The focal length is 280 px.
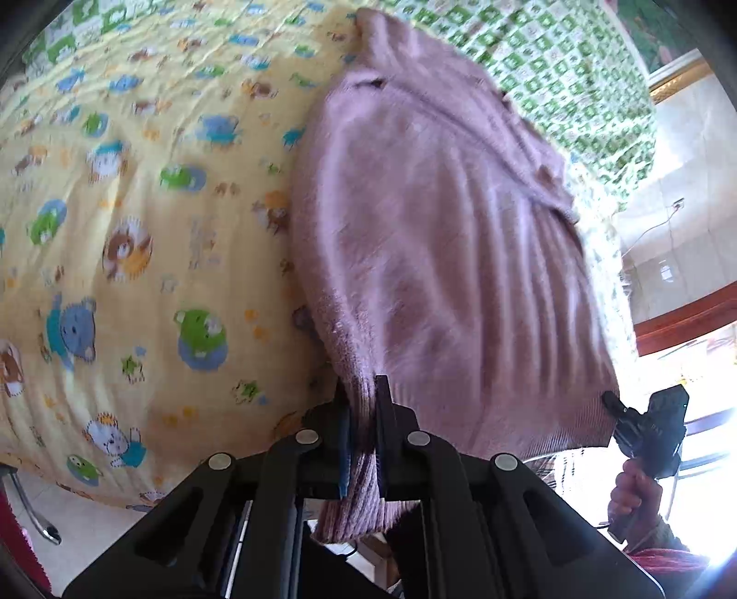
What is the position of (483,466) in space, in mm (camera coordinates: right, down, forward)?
(35, 46, 69)

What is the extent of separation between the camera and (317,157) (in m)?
0.17

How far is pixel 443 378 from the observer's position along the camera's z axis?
17.3 centimetres

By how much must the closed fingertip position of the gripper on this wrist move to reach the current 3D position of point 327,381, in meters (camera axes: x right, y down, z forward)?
(-0.018, 0.002, 0.012)

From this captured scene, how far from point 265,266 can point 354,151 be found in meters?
0.12

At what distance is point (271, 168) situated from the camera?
0.16 meters

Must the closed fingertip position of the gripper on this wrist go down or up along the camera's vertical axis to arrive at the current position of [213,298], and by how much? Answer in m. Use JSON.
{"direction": "up", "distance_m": 0.040}

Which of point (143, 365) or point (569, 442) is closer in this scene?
point (143, 365)

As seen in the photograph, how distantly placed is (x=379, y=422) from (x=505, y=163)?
1.326ft

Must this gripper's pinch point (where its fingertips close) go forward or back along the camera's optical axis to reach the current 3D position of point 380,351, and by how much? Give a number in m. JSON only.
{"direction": "forward", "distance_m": 0.031}

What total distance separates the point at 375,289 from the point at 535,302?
20.4 cm

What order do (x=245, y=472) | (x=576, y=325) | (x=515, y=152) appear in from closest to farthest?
(x=245, y=472) < (x=576, y=325) < (x=515, y=152)

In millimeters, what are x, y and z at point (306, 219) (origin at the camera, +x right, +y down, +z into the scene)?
(-31, -49, 146)

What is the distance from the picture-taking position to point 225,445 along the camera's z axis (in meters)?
0.11

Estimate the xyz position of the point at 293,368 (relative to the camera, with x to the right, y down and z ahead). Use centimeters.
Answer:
(-3.5, 3.0, 13.6)

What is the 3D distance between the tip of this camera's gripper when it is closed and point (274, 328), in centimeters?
5.1

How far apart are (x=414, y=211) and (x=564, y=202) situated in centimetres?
40.7

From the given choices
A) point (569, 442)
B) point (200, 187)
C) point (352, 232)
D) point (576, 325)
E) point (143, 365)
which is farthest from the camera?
point (576, 325)

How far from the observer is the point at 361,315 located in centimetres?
16.1

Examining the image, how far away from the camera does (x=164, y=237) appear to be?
11.7 cm

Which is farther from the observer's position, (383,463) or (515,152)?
(515,152)

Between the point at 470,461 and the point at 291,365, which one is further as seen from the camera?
the point at 291,365

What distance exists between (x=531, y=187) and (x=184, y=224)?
454 mm

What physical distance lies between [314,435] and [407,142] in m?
0.26

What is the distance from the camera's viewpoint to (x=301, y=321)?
14.4 cm

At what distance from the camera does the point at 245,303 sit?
13.3 centimetres

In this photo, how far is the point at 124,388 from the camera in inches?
3.65
